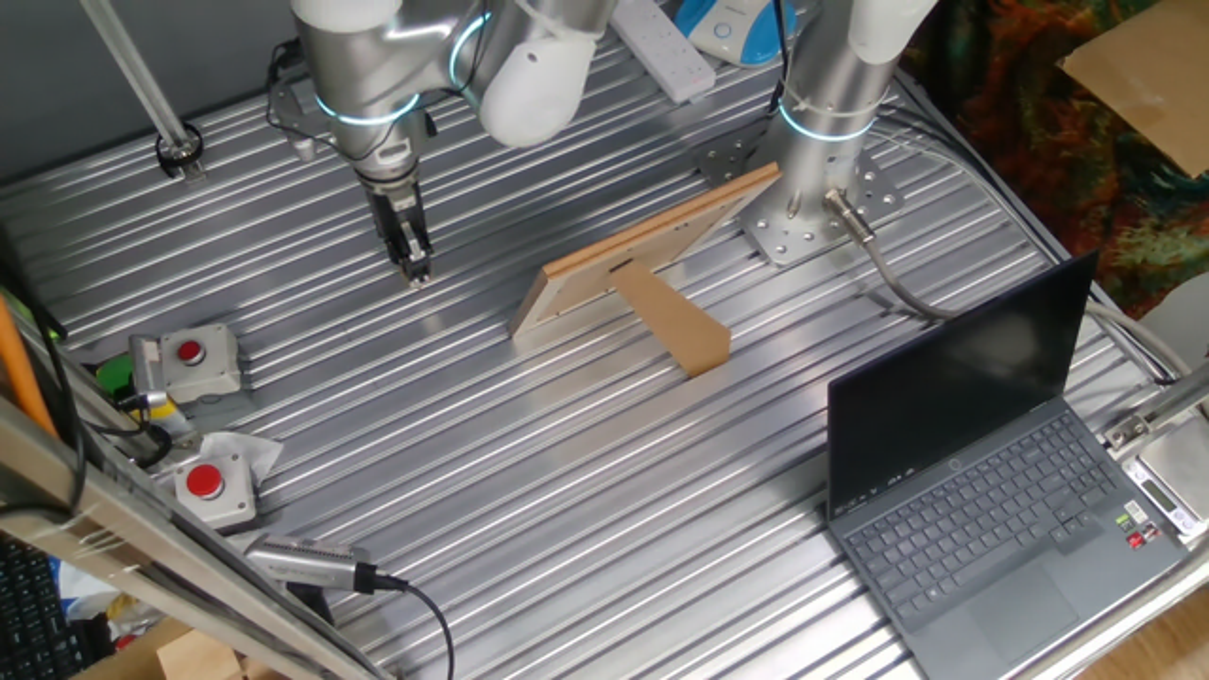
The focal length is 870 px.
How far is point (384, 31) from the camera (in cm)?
74.5
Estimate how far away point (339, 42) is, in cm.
74.4
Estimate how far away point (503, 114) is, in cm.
75.3
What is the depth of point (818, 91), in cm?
102.0
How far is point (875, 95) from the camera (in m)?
1.029
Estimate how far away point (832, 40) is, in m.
0.960
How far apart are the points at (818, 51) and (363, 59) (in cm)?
51.1
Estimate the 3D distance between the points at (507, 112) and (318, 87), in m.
0.195
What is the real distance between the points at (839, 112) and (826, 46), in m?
0.093
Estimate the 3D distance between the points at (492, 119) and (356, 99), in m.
0.141
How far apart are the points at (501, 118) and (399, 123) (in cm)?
14.6
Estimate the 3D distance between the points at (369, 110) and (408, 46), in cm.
8.2
